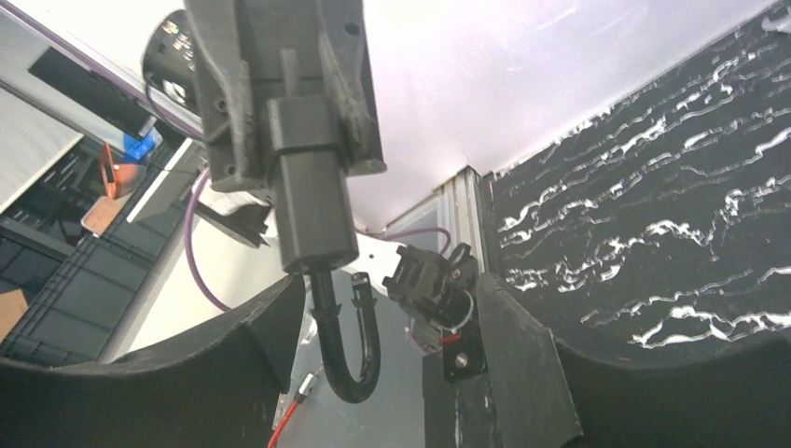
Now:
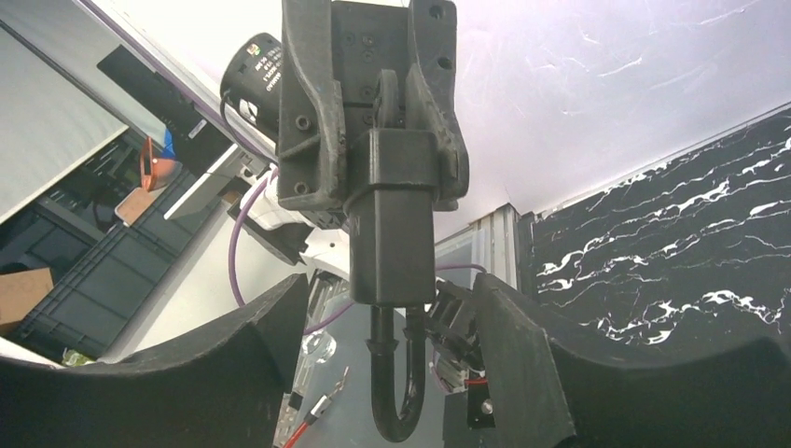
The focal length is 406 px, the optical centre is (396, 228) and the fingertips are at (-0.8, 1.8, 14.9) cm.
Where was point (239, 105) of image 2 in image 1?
[164, 87]
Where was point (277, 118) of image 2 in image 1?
[198, 102]
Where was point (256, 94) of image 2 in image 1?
[181, 75]
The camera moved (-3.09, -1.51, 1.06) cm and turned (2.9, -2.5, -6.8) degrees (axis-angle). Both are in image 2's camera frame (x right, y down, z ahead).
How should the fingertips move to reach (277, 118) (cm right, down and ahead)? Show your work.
In image 1: (198, 102)
Lens distortion: small
Corrected for the turn = (198, 102) rotated by (-2.9, 2.5, 6.8) degrees = (237, 106)
Disparity in x = 237 − 277 = -40 px
Pixels from centre = 237 − 396 = -159 px
Depth = (focal length × move right − pixels from centre × move ahead) / disparity = (406 × (-3.09) − (-159) × 1.06) / (-40) = (-1254.54 − (-168.54)) / (-40) = -1086 / (-40) = 27.1 cm
Right of the camera = (x − centre x) × depth / focal length = (277 − 396) × 27.1 / 406 = -7.9 cm
Down from the camera = (y − centre y) × depth / focal length = (118 − 228) × 27.1 / 406 = -7.3 cm
From the fingertips = (right, down, depth) − fingertips = (-7.9, -7.3, 27.1) − (-0.8, 1.8, 14.9) = (-7.1, -9.1, 12.2) cm
Is that point where the fingertips would close? no
